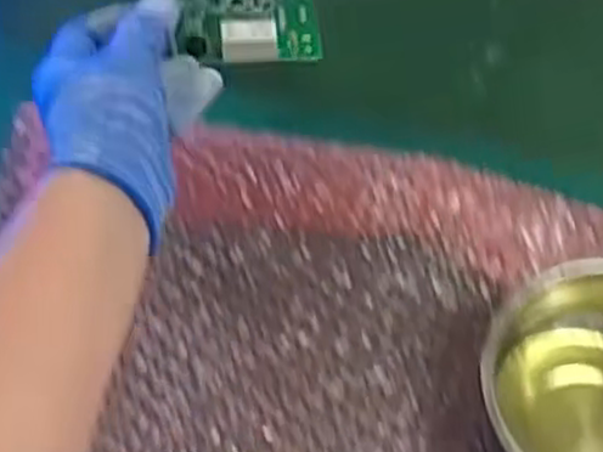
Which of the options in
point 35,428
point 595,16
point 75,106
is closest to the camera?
point 35,428

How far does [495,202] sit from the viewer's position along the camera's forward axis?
1.630ft

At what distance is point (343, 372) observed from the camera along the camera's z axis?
1.551ft

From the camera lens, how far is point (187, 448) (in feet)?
1.485

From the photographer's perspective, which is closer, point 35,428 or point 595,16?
point 35,428

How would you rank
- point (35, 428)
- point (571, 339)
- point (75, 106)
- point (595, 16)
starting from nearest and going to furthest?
point (35, 428)
point (75, 106)
point (571, 339)
point (595, 16)

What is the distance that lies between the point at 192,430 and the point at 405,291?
0.453 feet

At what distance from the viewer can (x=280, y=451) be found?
0.453 metres

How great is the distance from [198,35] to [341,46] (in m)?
0.121

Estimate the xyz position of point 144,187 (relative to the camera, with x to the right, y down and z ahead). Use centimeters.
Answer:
(-6.8, -1.6, 38.8)

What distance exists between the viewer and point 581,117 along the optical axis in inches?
21.60

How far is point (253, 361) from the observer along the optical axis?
47.7 centimetres

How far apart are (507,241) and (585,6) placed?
0.166 metres

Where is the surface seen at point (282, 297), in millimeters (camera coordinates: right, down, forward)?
(-10, 39, 495)

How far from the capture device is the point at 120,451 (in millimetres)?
453

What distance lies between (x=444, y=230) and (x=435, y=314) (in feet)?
0.153

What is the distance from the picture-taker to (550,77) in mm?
555

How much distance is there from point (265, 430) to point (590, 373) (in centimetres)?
16.7

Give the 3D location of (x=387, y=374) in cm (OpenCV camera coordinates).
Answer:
(4.5, 7.8, 47.1)

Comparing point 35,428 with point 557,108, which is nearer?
point 35,428

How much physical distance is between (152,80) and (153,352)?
149 mm

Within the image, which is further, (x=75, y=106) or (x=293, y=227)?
(x=293, y=227)

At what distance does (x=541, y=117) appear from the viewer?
0.556m
